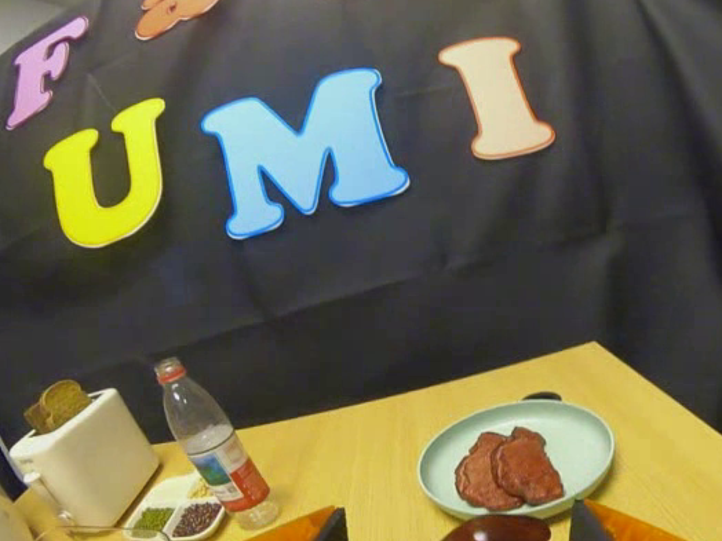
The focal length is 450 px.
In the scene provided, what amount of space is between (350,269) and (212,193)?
0.331 meters

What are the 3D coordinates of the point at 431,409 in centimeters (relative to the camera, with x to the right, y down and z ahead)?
(9.7, 22.4, 59.5)

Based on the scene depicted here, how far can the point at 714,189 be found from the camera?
550 millimetres

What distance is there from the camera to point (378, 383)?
83.6 cm

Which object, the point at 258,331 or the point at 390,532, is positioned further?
the point at 258,331

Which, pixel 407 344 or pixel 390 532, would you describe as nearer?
pixel 390 532

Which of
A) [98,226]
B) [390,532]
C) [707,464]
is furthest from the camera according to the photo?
[98,226]

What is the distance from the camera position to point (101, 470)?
0.498m

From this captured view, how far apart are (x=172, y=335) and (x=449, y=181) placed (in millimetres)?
652

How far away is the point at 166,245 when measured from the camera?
853 mm

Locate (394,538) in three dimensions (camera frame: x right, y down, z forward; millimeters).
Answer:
(19, 278, 338)

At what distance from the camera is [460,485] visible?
37.1 cm

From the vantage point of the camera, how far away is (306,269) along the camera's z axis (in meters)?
0.836

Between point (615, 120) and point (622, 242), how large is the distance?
0.899 feet

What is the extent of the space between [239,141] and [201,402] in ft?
1.992

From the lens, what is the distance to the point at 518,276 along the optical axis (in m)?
0.780

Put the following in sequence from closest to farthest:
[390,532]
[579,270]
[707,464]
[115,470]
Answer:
[707,464] → [390,532] → [115,470] → [579,270]

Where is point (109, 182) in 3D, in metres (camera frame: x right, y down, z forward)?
(-0.561, -0.233, 0.838)

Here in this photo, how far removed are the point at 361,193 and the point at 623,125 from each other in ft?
1.694

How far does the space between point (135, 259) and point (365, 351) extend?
21.12 inches

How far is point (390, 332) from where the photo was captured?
2.710 ft

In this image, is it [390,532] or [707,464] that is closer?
[707,464]

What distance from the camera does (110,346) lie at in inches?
33.91
